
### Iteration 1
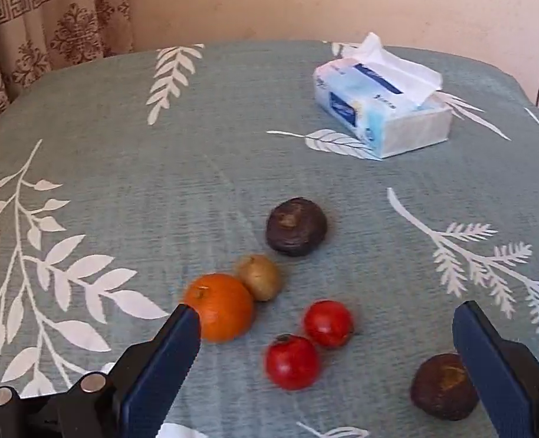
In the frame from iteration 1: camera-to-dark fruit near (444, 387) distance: 15cm
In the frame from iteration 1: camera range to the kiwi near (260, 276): 21cm

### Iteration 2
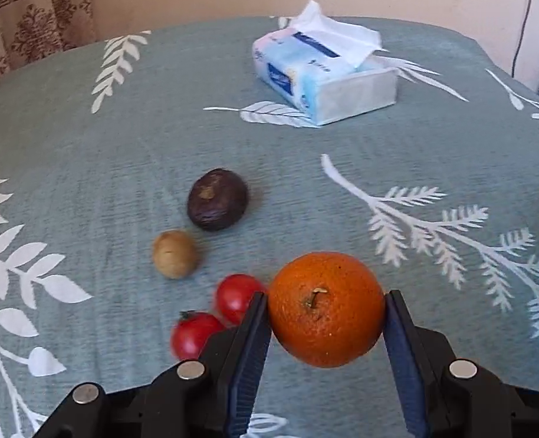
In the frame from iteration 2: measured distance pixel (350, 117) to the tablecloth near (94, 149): 23cm
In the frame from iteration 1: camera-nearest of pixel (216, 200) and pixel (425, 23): pixel (216, 200)
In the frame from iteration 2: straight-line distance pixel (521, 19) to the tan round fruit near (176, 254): 150cm
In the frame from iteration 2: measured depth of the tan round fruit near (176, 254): 20cm
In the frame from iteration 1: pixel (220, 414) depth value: 17cm
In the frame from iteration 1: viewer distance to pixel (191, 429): 16cm
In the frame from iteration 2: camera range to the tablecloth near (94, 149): 30cm
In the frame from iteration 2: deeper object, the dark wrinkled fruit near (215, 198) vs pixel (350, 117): pixel (350, 117)
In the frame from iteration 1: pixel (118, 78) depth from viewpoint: 43cm
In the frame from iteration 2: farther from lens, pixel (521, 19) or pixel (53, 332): pixel (521, 19)
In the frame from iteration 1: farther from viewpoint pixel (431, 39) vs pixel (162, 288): pixel (431, 39)
